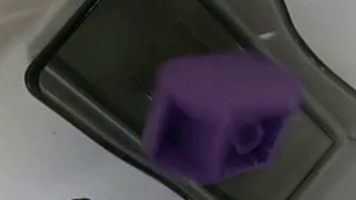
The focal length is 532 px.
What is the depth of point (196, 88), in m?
0.200
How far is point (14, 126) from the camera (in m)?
0.216
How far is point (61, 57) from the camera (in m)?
0.215
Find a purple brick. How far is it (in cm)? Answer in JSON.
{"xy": [221, 115], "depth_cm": 19.5}
